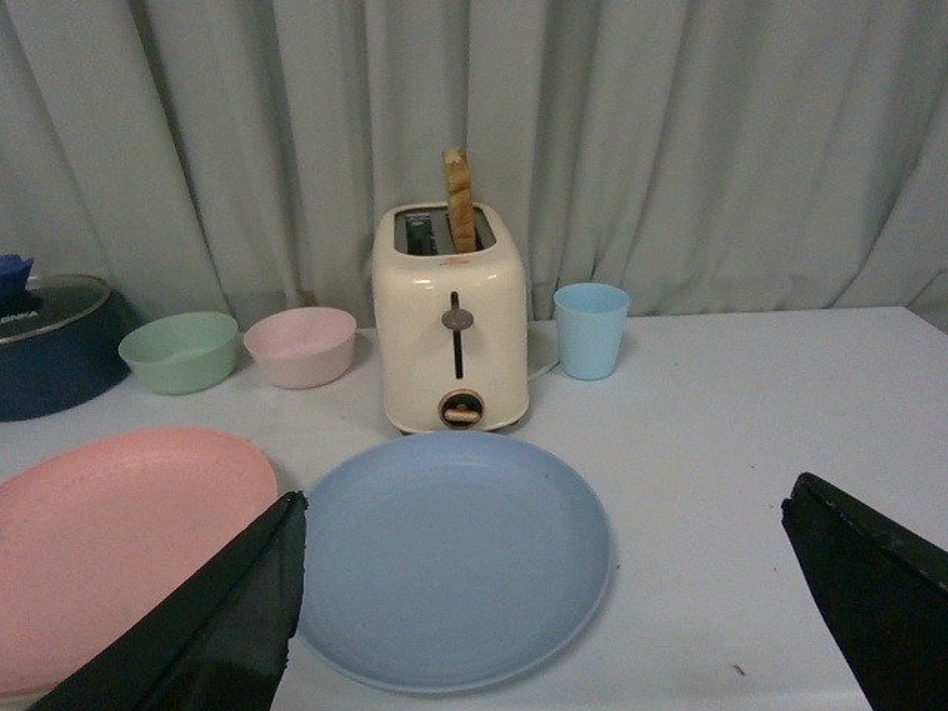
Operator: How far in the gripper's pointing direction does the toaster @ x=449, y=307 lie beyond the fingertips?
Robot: 34.2 cm.
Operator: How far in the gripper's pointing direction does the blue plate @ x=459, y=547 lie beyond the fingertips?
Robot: 22.3 cm.
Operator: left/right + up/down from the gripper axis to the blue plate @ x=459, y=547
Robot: 1.9 cm left, 25.5 cm down.
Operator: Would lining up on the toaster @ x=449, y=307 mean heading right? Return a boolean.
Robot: False
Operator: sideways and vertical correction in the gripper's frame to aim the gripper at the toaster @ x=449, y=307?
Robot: 2.9 cm left, 12.2 cm down.
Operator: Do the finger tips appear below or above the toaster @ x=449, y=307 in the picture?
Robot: Below.
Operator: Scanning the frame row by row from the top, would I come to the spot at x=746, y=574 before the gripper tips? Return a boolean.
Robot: False.
